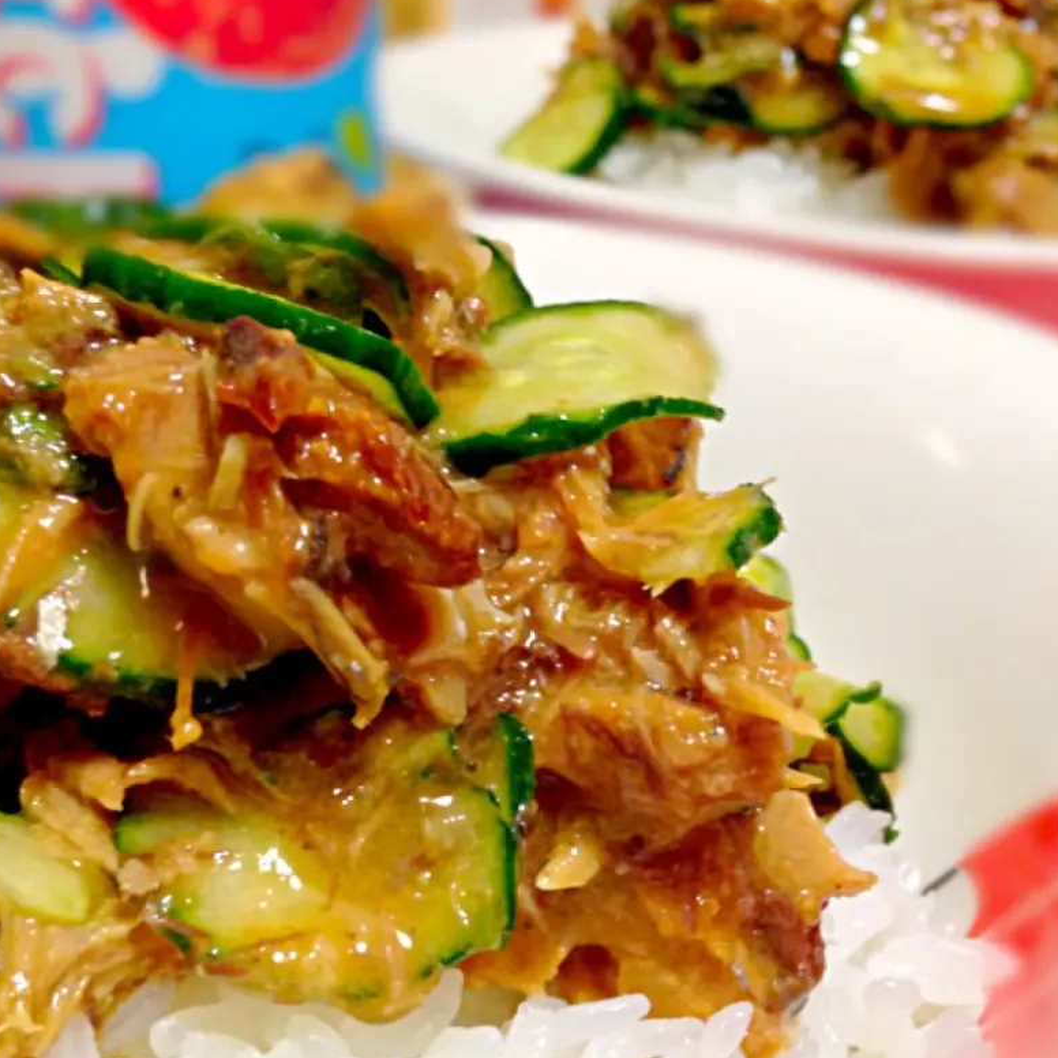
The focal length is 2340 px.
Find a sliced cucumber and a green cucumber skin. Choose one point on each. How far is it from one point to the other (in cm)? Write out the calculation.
Sliced cucumber: at (338, 884), depth: about 19.2 cm
Green cucumber skin: at (262, 311), depth: about 18.3 cm
Offset across the image: about 4.6 cm
Depth offset = 19.2 - 18.3 = 0.9 cm
Distance = sqrt(offset across the image^2 + depth offset^2) = sqrt(4.6^2 + 0.9^2) = 4.7 cm
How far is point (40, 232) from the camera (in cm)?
15.4
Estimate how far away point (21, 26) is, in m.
0.194
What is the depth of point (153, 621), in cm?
18.5
